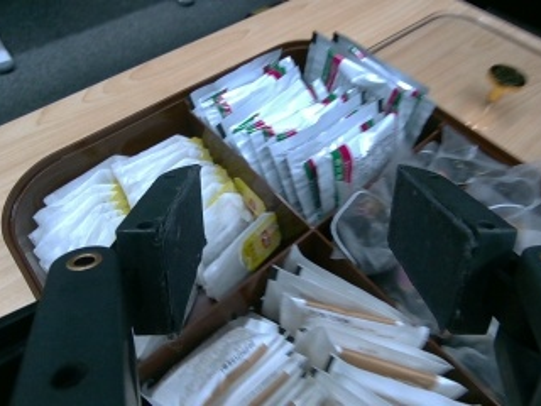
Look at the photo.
camera range to the spot at pixel x=448, y=283 (centimetres): 8.2
closer one (the spot at pixel x=347, y=149, the spot at pixel x=222, y=339): spot at pixel x=222, y=339
the spot at pixel x=464, y=171 depth (from camera) (centimetres): 21.7
distance camera to the spot at pixel x=264, y=322 (centimetres): 18.3
closer to camera (the spot at pixel x=81, y=308 vs the spot at pixel x=296, y=112): spot at pixel x=81, y=308
